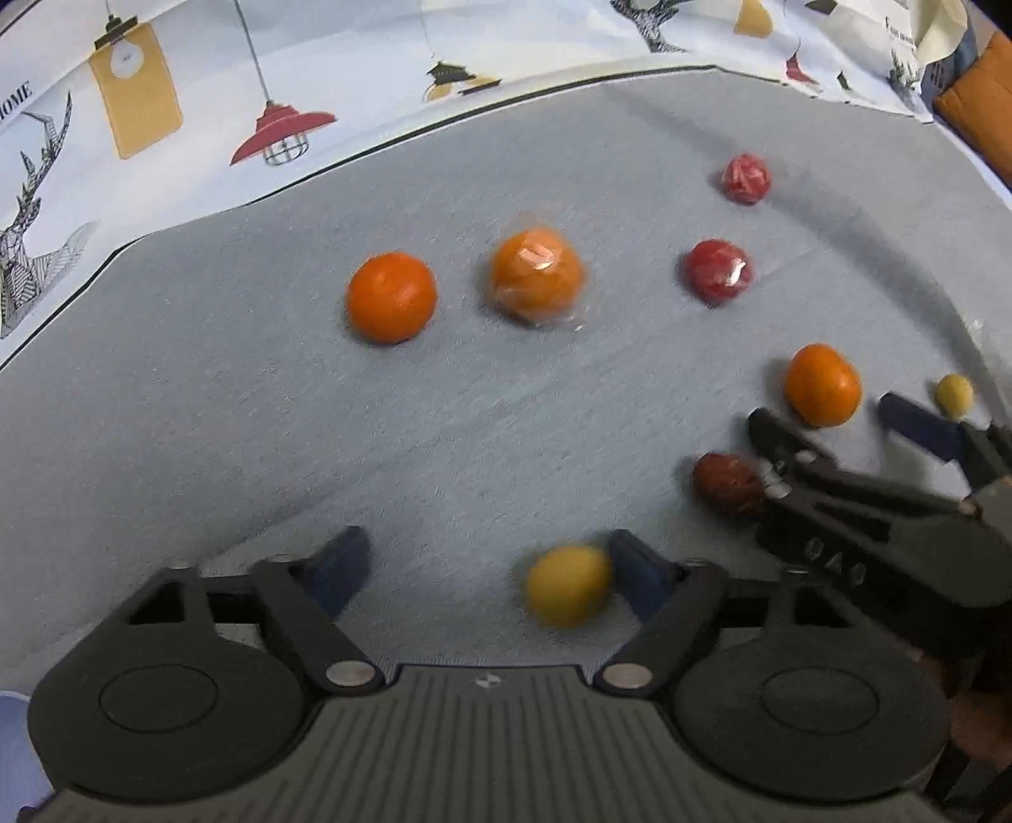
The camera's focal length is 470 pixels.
If the camera photo were rotated 360 degrees, which side of the orange fruit located at 391,295 would the yellow fruit located at 570,581 appear on: left or right?

right

If the yellow fruit located at 570,581 were mistakenly moved to exactly where the orange fruit located at 391,295 is, would it shift to the right or left?

left

Starting from the middle of the photo, should the arm slide right or left to avoid the dark red fruit located at 718,267?

left

If you read the image row by row starting at the top edge, which of the yellow fruit located at 570,581 or the dark red fruit located at 718,267 comes up first?

the dark red fruit

